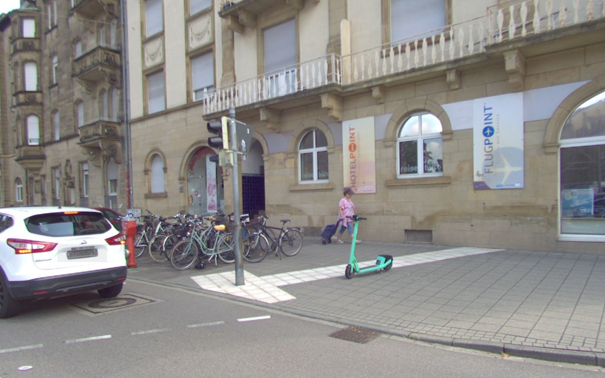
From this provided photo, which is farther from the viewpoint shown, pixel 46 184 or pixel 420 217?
pixel 46 184

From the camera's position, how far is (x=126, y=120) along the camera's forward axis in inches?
825

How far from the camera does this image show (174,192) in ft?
60.9

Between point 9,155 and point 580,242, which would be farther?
point 9,155

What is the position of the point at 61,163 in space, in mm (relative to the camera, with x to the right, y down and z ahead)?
(-15569, -1632, 26058)

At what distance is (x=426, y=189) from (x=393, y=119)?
2152 mm

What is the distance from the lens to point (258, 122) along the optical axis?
50.2 feet

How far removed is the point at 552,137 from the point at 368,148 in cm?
460

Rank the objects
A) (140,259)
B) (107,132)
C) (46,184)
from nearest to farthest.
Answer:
(140,259), (107,132), (46,184)

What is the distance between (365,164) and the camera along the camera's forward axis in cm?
1257

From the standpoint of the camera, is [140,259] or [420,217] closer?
[140,259]

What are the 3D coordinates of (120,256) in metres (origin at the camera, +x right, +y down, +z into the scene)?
(-2.63, 0.94, 5.83)

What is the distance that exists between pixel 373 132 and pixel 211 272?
20.7ft

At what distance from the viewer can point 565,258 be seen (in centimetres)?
879

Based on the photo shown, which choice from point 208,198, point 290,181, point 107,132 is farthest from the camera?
point 107,132

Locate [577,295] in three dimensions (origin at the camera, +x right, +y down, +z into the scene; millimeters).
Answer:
(3968, 1499, 6185)

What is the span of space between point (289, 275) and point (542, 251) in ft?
19.3

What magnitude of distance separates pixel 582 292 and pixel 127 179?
1974 centimetres

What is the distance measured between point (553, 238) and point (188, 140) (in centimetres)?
1371

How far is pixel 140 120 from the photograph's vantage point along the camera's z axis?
66.1 ft

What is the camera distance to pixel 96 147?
22.2 meters

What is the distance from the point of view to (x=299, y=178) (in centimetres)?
1441

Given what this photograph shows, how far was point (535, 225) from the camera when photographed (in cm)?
990
